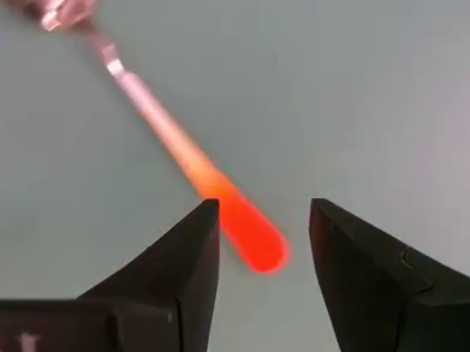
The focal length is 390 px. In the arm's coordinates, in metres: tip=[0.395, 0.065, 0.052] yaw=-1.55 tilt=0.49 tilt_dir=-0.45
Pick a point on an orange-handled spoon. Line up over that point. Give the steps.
Orange-handled spoon: at (155, 119)
Going straight down, the gripper lands at: (232, 206)
Offset right in the image ≈ -0.031 m
Offset up in the image ≈ 0.034 m
Image right, in the arm's axes = (cos(yaw), sin(yaw)) = (cos(-1.55), sin(-1.55)) = (0.021, -1.000)
Image up, in the arm's axes = (-sin(yaw), cos(yaw)) = (1.000, 0.021)
Move = offset right × image right + offset up × image up = -0.031 × (0.021, -1.000) + 0.034 × (1.000, 0.021) = (0.033, 0.032) m
New position = tip + move = (0.395, 0.065) + (0.033, 0.032) = (0.428, 0.097) m
Length of the move = √(0.033² + 0.032²) = 0.046 m
Lined up before moving (within 0.02 m)? 0.046 ≥ 0.02, so no
